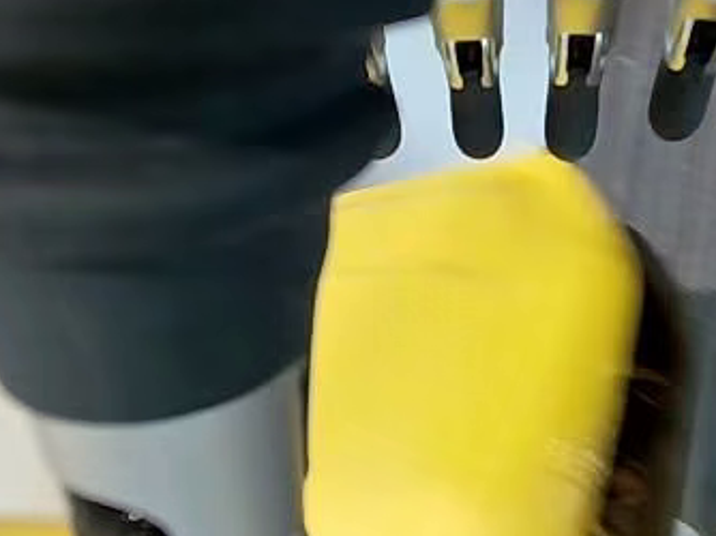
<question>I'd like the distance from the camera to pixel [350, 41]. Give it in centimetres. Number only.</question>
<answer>6.1</answer>
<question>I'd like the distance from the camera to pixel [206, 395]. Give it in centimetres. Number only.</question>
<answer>7.0</answer>
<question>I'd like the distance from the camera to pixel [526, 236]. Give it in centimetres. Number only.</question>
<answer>27.8</answer>
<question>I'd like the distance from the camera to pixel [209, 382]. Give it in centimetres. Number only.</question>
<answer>7.0</answer>
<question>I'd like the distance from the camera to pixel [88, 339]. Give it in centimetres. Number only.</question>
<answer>6.6</answer>
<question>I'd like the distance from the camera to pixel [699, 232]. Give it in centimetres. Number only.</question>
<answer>66.0</answer>
